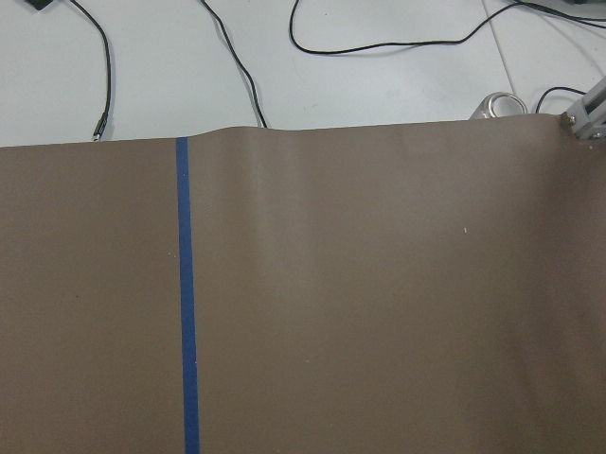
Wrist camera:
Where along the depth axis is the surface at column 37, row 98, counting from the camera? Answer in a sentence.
The range from the camera to the surface at column 37, row 98 is 515 millimetres.

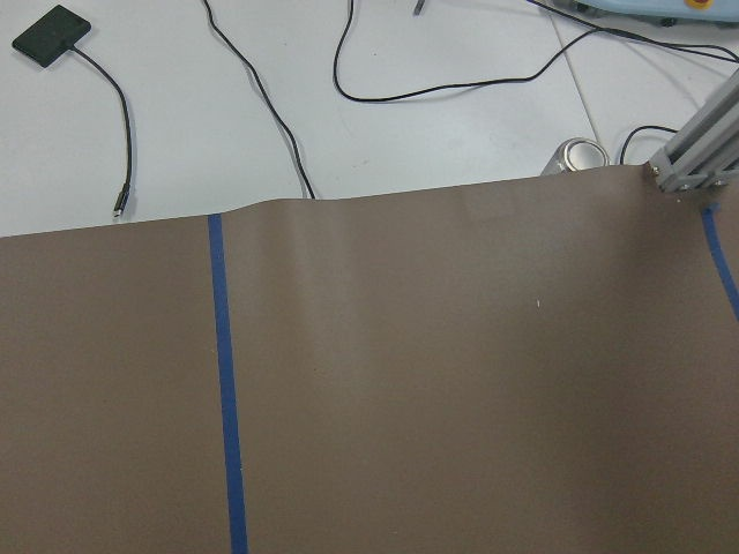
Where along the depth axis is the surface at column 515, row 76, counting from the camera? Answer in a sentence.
The range from the camera to the surface at column 515, row 76 is 631 millimetres.

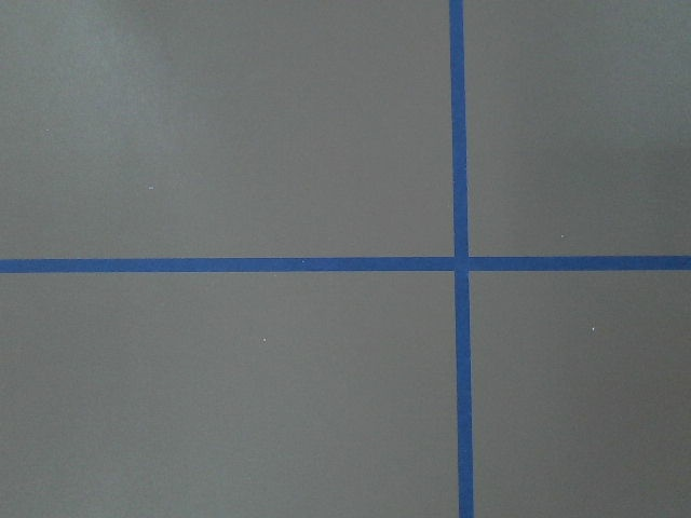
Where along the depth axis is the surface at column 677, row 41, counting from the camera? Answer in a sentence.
The range from the camera to the surface at column 677, row 41 is 362 millimetres.

